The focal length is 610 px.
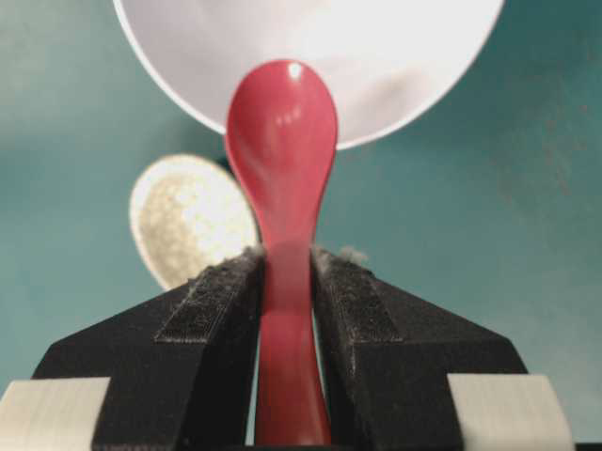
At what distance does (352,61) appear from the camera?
25.6 centimetres

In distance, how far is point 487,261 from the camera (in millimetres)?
303

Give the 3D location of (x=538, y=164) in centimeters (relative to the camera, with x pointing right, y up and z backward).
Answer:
(11.2, 3.2, -28.4)

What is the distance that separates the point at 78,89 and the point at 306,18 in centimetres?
12.5

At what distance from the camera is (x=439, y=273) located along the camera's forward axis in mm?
309

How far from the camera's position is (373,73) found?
248 mm

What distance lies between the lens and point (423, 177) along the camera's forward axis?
29.5 centimetres

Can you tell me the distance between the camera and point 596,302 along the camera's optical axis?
0.981 ft

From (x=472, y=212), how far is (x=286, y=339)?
0.574 feet

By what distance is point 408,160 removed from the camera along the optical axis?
0.294 m

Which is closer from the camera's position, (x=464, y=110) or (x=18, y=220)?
(x=464, y=110)

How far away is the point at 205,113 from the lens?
0.781 ft

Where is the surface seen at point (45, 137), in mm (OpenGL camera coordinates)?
(-132, 51, -321)

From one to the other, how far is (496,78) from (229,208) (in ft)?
0.453

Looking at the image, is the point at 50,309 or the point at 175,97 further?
the point at 50,309

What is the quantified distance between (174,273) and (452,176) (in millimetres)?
146

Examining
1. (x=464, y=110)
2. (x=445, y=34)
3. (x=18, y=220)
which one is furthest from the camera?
(x=18, y=220)
